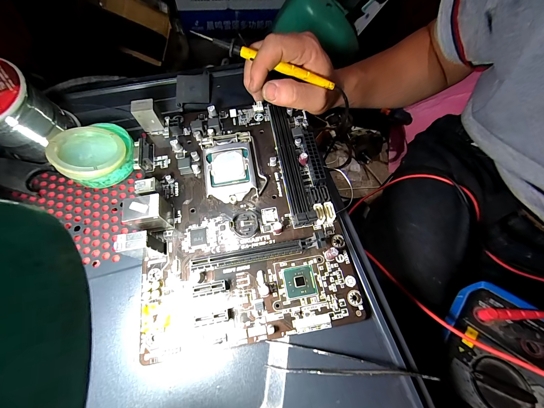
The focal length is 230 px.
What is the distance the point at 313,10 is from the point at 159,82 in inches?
16.44

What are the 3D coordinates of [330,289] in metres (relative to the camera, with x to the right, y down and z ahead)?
(0.046, 0.068, 0.185)

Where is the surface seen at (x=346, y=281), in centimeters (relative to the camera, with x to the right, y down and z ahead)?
(5.9, 6.2, 18.7)

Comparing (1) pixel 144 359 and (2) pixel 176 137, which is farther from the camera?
(2) pixel 176 137

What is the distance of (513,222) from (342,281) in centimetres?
27.0

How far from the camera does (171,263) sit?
0.194 m

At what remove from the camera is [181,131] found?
9.72 inches

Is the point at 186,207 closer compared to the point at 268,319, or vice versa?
the point at 268,319

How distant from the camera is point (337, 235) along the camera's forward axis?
0.202 m

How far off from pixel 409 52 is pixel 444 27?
43 millimetres

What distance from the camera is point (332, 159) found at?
75.6 cm

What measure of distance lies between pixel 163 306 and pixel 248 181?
123 mm

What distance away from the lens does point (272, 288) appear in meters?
0.186

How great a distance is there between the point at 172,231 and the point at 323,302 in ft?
0.457

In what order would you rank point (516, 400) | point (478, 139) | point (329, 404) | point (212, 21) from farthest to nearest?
point (212, 21) > point (478, 139) > point (516, 400) > point (329, 404)

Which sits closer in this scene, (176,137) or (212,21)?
(176,137)

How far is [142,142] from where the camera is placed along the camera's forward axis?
229mm

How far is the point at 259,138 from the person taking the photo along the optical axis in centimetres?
24.5

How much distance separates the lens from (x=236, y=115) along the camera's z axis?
10.08 inches

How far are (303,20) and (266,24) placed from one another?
169 millimetres

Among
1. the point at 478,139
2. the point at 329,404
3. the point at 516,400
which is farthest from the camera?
the point at 478,139

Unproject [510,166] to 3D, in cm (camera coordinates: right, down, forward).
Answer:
(28.1, -4.5, 27.6)

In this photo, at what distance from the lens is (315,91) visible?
0.232m
